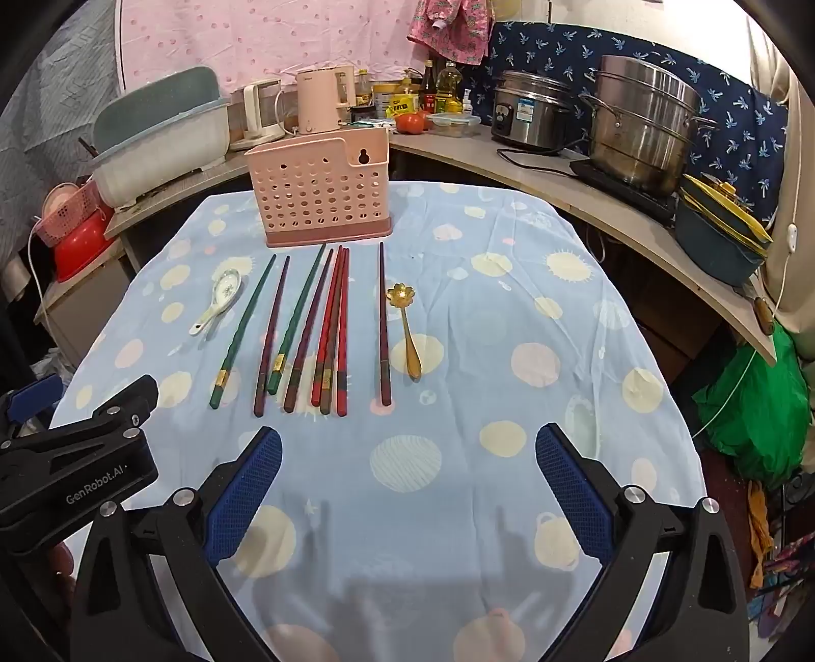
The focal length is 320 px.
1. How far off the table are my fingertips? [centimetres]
8.7 centimeters
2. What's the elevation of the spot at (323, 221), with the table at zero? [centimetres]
2.6 centimeters
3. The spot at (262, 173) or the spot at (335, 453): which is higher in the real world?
The spot at (262, 173)
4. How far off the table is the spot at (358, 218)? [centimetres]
2.6 centimeters
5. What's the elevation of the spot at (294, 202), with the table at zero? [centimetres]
6.0 centimeters
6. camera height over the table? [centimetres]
20.8 centimeters
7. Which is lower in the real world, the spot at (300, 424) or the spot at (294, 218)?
The spot at (300, 424)
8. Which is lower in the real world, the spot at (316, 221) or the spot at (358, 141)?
The spot at (316, 221)
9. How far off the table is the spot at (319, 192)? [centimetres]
7.0 centimeters
